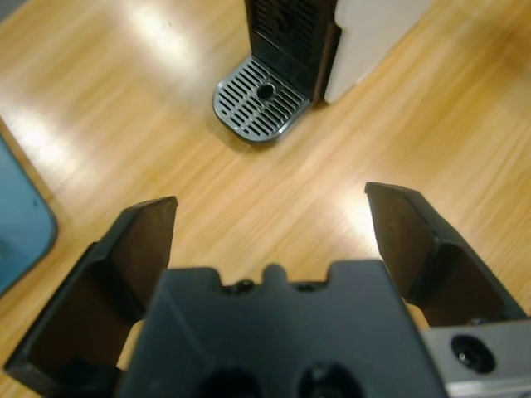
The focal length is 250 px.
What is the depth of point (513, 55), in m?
0.275
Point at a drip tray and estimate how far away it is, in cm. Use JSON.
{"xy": [255, 101], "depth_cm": 24.7}
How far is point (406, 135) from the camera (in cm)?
26.0
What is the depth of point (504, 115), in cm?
26.1
